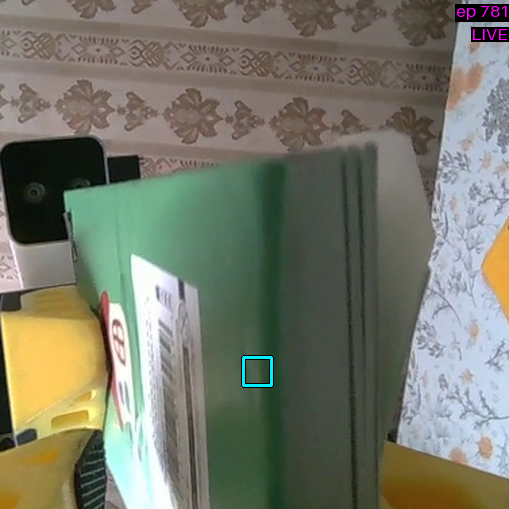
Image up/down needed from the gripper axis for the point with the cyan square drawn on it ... up
